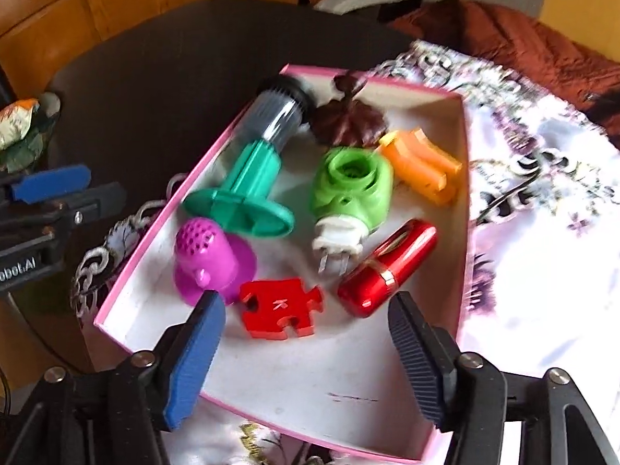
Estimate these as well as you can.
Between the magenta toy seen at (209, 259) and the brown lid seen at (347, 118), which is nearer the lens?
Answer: The magenta toy is closest.
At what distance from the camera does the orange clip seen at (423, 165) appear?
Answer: Somewhere near 21.4 centimeters.
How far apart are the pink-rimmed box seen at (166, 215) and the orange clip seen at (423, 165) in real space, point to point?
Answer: roughly 18.0 centimeters
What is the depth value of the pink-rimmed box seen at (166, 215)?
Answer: Roughly 20.1 centimeters from the viewpoint.
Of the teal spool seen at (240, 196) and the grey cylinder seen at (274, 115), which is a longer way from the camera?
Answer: Probably the grey cylinder.
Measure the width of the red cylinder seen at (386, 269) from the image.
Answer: It measures about 2.5 centimeters.
